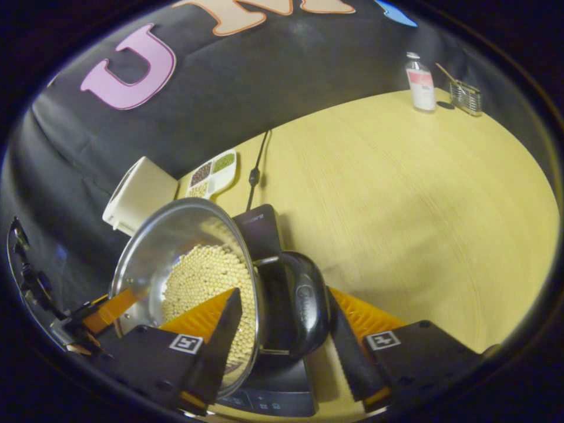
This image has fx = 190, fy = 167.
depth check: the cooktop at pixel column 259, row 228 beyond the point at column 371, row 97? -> no
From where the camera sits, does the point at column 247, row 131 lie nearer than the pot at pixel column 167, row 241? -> no
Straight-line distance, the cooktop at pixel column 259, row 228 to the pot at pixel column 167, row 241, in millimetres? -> approximately 146mm
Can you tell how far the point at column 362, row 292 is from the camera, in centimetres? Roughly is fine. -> approximately 19cm
